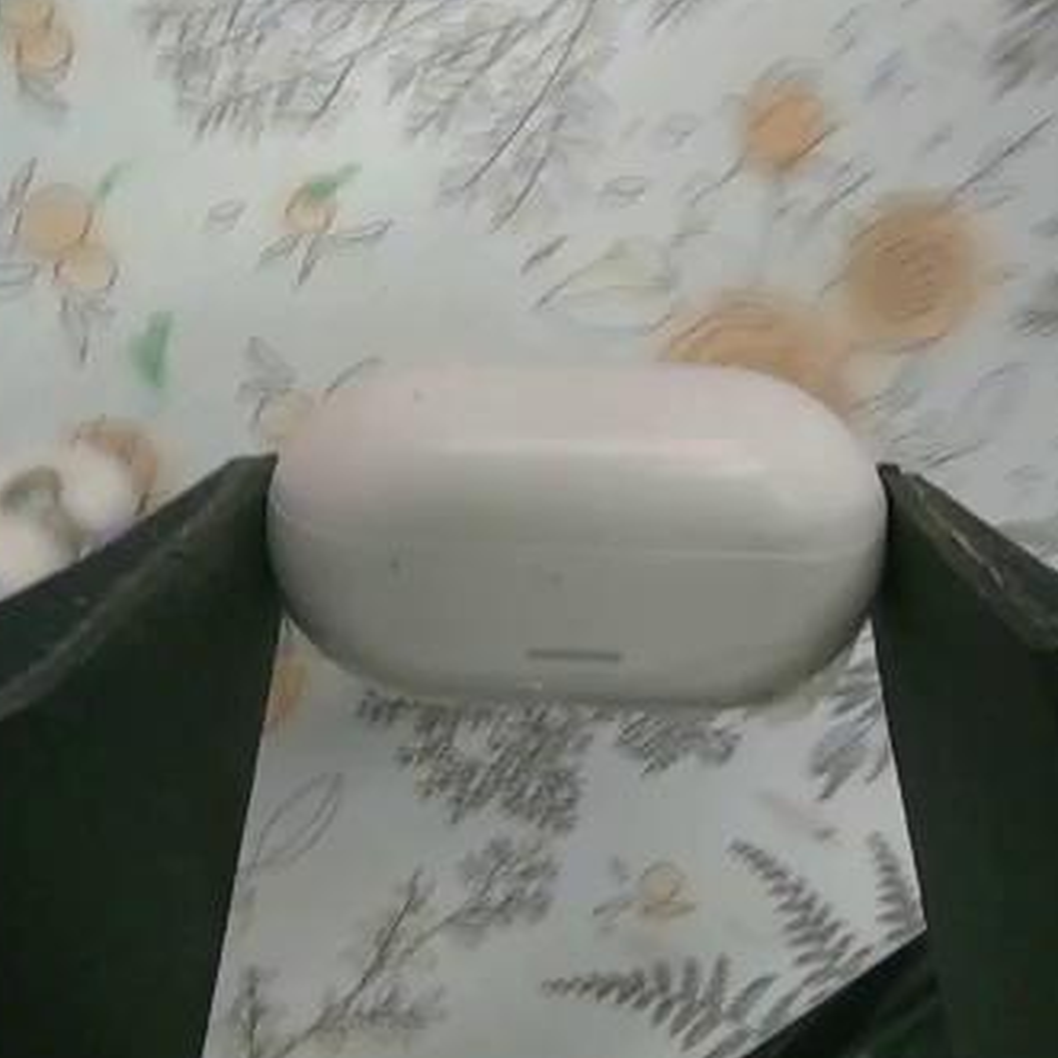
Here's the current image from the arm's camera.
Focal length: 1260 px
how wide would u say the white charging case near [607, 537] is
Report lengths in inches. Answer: 1.4 inches
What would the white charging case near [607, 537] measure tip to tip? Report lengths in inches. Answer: 2.5 inches
